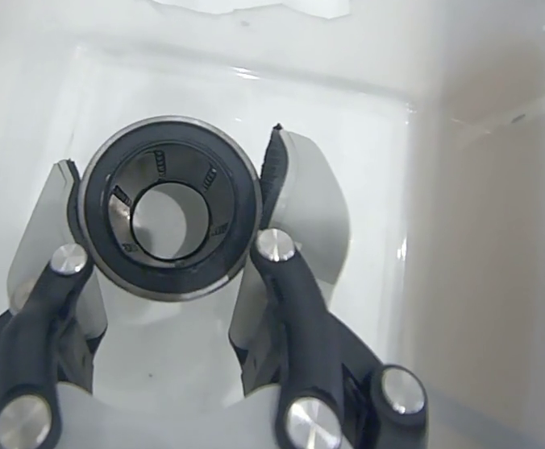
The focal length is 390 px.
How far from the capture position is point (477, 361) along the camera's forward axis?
0.15 metres

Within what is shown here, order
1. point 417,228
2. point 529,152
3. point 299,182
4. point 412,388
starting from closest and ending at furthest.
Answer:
point 412,388
point 299,182
point 529,152
point 417,228

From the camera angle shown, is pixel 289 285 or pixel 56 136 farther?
pixel 56 136

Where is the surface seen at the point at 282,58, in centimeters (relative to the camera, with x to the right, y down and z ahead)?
(0.5, -7.7, 17.4)

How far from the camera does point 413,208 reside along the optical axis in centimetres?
19.6

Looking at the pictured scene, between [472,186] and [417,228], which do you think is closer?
[472,186]

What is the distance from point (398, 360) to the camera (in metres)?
0.19

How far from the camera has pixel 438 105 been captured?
191 mm

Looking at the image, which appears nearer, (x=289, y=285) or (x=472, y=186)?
(x=289, y=285)

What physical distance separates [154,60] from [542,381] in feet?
0.61

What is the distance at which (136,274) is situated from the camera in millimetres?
103

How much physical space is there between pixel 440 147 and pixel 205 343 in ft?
0.45

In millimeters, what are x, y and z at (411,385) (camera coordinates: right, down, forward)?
(25, 30, 82)

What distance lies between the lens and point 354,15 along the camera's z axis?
0.463ft

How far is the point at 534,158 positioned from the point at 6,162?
20.6 centimetres

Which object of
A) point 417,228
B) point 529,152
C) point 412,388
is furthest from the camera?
point 417,228

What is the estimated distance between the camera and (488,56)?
157 mm

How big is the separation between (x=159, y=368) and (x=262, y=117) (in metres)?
0.12

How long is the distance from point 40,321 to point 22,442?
0.02 meters

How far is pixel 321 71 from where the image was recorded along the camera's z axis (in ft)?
0.60

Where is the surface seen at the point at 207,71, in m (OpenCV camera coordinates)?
(-0.031, -0.074, 0.178)

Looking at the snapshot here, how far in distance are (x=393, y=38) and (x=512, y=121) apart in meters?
0.05

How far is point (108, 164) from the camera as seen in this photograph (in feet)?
0.34
